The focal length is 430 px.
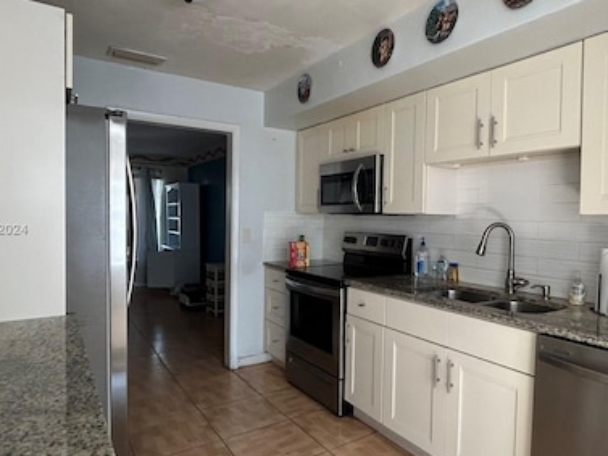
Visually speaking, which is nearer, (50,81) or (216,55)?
(50,81)

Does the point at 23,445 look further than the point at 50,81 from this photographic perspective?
No

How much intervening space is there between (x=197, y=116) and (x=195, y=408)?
7.03 ft

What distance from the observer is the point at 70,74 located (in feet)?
5.88

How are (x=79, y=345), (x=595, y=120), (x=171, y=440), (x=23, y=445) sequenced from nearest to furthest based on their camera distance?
(x=23, y=445) → (x=79, y=345) → (x=595, y=120) → (x=171, y=440)

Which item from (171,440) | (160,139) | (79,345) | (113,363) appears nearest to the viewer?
(79,345)

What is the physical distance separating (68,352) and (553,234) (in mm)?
2159

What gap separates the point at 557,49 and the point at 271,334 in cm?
291

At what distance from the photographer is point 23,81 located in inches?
64.5

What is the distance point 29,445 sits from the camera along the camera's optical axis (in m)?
0.77

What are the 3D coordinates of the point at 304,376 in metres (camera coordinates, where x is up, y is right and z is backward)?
(-1.07, 0.01, -3.10)

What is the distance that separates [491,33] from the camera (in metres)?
1.74

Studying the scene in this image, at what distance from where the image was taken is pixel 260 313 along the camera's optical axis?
3801mm

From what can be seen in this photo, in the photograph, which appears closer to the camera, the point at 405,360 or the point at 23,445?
the point at 23,445

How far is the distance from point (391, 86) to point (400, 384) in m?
1.67

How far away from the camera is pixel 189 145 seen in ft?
20.4

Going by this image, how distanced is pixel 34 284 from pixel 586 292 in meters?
2.37

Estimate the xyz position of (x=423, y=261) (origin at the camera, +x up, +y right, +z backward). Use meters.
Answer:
(-0.23, 0.81, -2.82)

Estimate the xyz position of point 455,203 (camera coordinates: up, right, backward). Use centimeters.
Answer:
(15, 96, -264)

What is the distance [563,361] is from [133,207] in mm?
1982

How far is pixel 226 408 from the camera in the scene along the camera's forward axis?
292cm

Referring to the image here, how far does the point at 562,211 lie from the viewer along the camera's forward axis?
2.09 meters

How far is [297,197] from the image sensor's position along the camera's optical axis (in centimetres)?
386
